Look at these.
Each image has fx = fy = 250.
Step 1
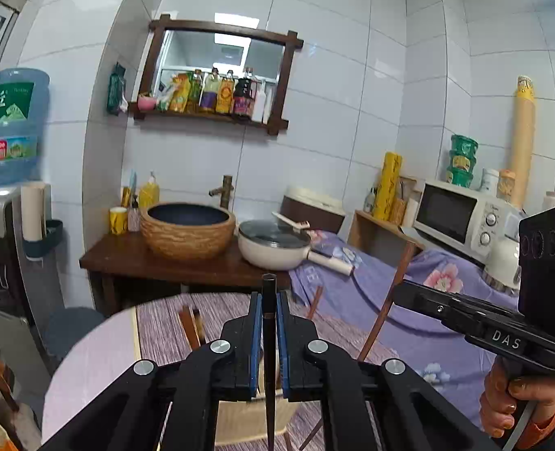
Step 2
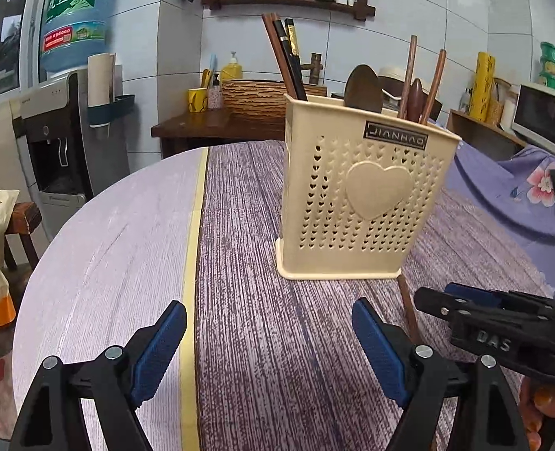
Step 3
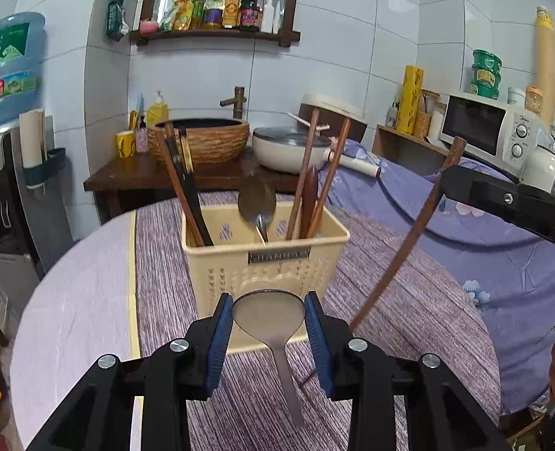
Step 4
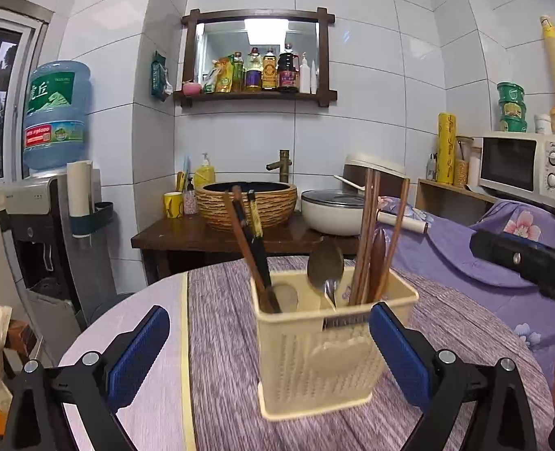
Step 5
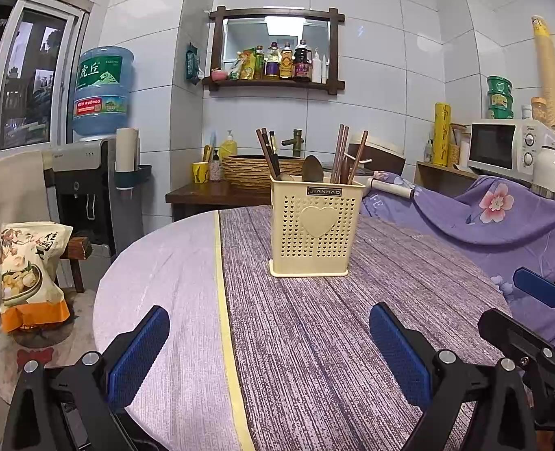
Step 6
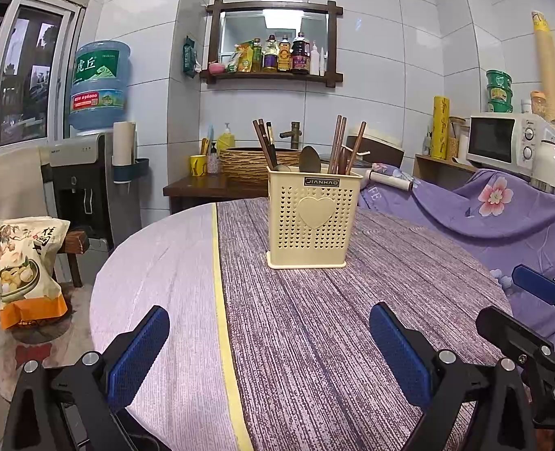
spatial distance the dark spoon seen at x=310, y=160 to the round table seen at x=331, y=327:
0.259 metres
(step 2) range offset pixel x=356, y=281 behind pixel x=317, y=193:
0.054 metres
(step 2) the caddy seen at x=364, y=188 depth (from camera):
0.174 metres
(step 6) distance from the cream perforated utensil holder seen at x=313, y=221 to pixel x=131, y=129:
0.784 metres
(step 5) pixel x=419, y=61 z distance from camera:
1.108 metres
